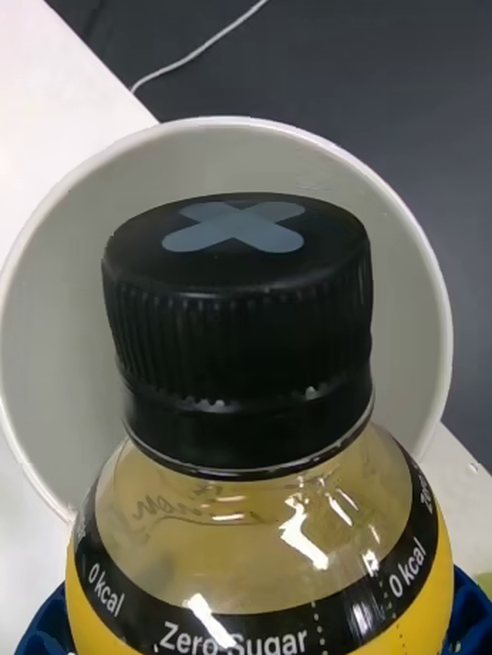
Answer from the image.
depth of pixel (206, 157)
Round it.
Approx. 29 cm
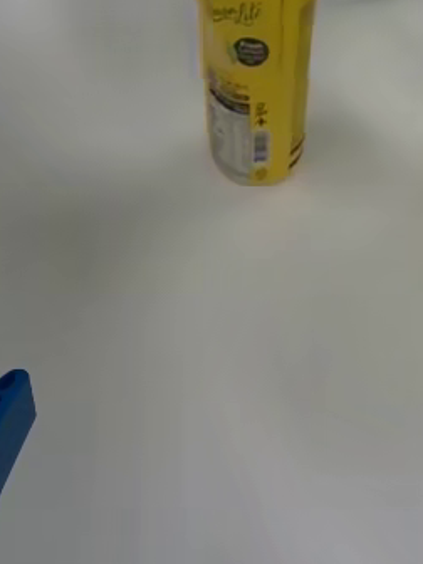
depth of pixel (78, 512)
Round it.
Approx. 33 cm
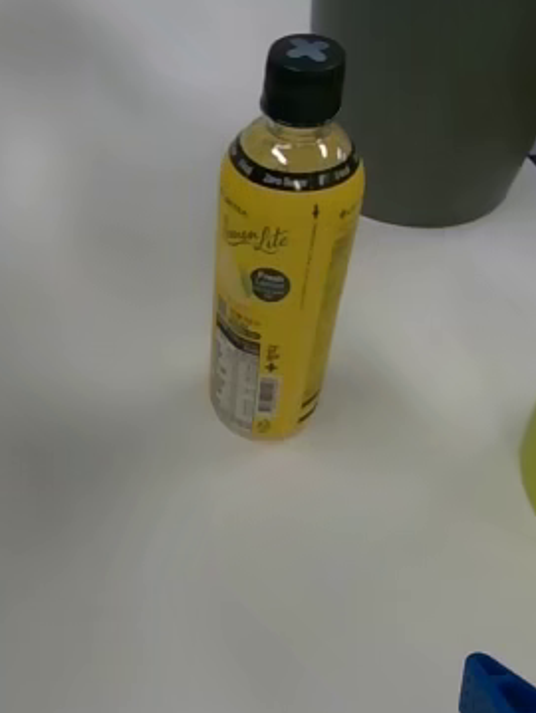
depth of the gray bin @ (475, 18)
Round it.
Approx. 47 cm
